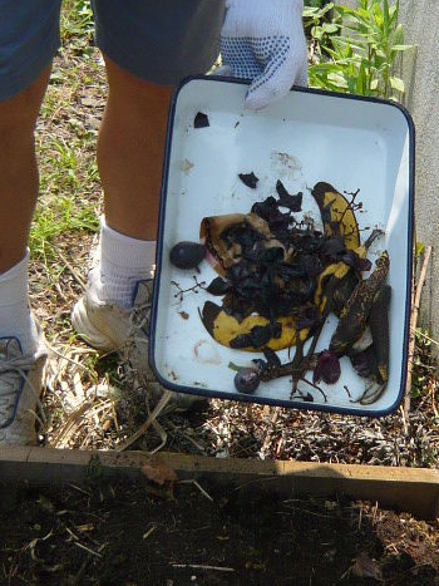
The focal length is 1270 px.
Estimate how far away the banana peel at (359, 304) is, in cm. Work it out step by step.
Opposite edges: (385, 252), (337, 354)
Physical size ~ 20.0 cm
Apparent size = sqrt((385 - 337)**2 + (354 - 252)**2) = 113 px
Distance from the camera = focal length * physical size / apparent size = 1270 * 20.0 / 113 = 224.8 cm
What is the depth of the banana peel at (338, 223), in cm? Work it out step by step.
Opposite edges: (328, 183), (349, 251)
Physical size ~ 13.4 cm
Apparent size = sqrt((349 - 328)**2 + (251 - 183)**2) = 71 px
Distance from the camera = focal length * physical size / apparent size = 1270 * 13.4 / 71 = 239.7 cm
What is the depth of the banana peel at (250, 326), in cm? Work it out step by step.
Opposite edges: (201, 316), (310, 334)
Physical size ~ 19.4 cm
Apparent size = sqrt((310 - 201)**2 + (334 - 316)**2) = 110 px
Distance from the camera = focal length * physical size / apparent size = 1270 * 19.4 / 110 = 224.0 cm
